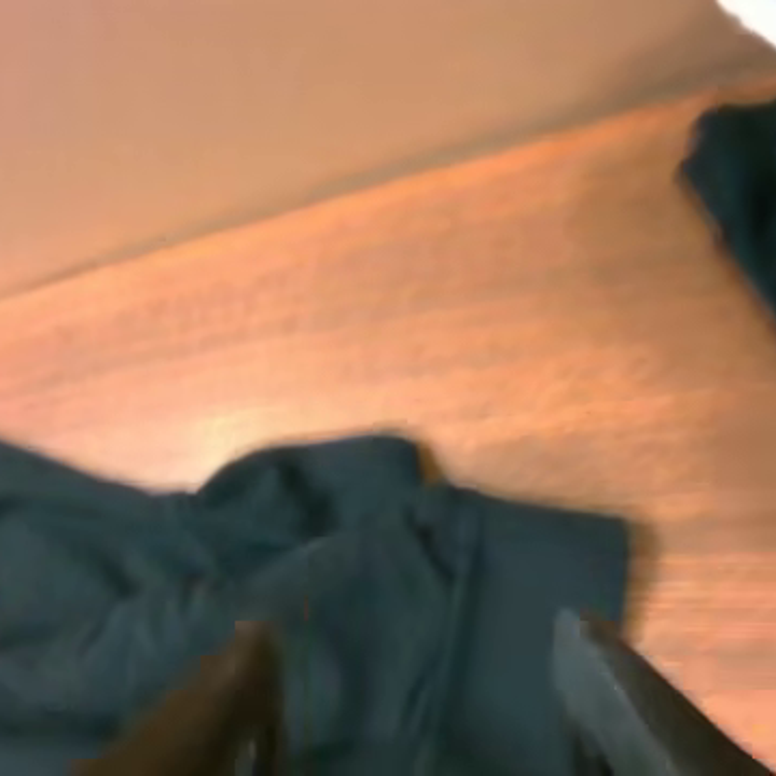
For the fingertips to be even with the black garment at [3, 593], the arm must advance 24 cm.
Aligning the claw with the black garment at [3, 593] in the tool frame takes 25 cm left and 20 cm down.
